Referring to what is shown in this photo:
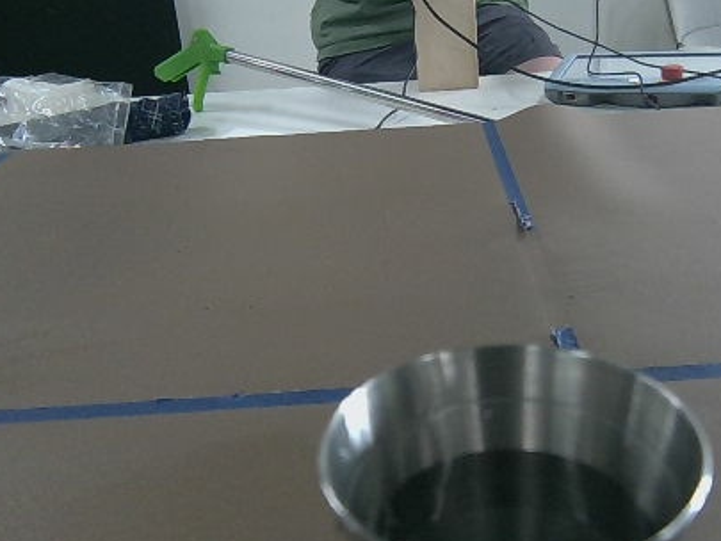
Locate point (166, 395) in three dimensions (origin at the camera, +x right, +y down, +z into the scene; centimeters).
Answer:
(-7.7, 5.0, 34.2)

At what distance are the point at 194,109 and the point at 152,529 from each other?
1.061 metres

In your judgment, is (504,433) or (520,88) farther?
(520,88)

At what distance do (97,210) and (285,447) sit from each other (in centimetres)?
31.6

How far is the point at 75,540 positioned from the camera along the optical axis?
0.269 m

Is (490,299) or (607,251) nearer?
(490,299)

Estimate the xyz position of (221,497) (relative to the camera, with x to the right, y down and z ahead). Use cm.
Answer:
(-4.5, 7.5, 28.0)

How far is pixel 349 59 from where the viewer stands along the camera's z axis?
5.147 ft

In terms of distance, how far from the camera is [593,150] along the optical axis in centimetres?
58.8

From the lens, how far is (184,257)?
0.476 meters

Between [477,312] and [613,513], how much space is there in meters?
0.269

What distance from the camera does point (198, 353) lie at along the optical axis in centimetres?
37.2

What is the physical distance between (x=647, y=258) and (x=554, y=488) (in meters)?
0.322

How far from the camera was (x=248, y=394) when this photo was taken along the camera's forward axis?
33.7cm

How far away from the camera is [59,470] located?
0.304 metres

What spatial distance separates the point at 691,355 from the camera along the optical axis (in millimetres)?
328

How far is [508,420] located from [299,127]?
3.396ft

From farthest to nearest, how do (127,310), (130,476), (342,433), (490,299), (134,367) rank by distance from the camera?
(127,310), (490,299), (134,367), (130,476), (342,433)

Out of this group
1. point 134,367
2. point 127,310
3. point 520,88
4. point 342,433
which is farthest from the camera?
point 520,88

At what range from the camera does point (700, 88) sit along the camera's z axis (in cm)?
103.8

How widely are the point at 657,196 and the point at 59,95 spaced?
71.8cm

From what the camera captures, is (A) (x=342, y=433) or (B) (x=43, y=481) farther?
(B) (x=43, y=481)

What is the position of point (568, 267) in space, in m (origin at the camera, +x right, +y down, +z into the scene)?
(0.105, -0.001, 0.412)
